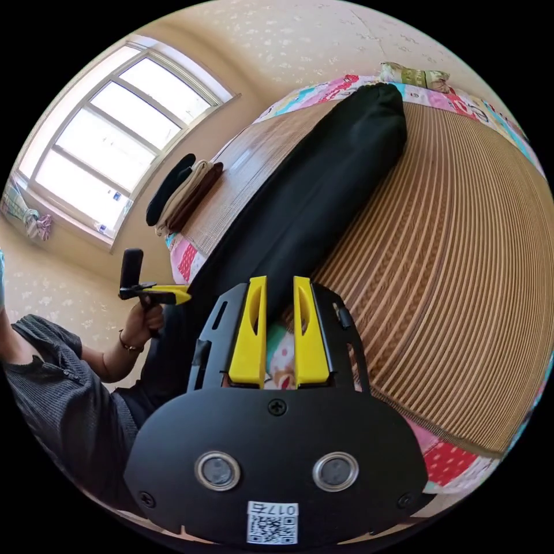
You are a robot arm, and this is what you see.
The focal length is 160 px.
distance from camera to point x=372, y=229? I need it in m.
0.20 meters
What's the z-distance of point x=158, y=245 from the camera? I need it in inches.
53 inches
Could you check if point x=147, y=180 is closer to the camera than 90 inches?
yep
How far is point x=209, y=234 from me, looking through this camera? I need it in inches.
18 inches
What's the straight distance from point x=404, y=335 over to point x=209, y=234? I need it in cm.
50 centimeters
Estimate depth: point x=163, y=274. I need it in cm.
152 centimeters
